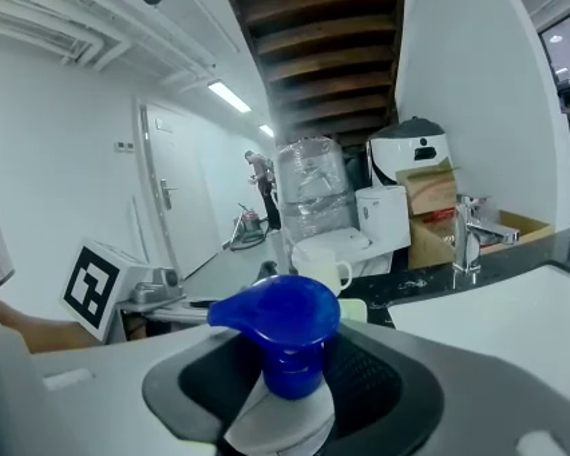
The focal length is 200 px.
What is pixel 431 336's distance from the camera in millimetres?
239

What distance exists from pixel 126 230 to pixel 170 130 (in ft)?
4.368

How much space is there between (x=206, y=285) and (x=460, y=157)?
2.383 metres

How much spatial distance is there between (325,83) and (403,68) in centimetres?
75.7

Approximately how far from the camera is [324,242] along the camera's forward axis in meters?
1.115

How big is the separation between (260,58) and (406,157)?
140.8 centimetres

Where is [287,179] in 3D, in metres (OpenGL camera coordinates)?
(0.012, 0.344, -1.410)

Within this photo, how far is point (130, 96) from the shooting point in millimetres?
1538

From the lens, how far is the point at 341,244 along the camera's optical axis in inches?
40.31

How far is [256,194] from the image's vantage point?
14.825ft

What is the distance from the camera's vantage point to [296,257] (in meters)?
1.119

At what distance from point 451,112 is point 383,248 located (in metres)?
1.050

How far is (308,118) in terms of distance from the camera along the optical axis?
1975 mm

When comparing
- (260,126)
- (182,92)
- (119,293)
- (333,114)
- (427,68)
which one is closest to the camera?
(119,293)

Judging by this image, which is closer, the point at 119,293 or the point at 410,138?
the point at 119,293

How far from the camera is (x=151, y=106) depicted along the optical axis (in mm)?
1810

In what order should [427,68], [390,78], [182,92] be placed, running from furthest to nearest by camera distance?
[182,92], [390,78], [427,68]

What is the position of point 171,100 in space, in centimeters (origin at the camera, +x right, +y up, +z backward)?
(-145.7, 158.8, -212.4)

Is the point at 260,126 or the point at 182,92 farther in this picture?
the point at 260,126

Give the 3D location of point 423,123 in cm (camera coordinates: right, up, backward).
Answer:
(89.1, 67.4, -104.1)

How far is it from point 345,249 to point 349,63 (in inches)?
62.16

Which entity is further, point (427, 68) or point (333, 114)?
point (333, 114)

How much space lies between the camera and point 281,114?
201.0 centimetres
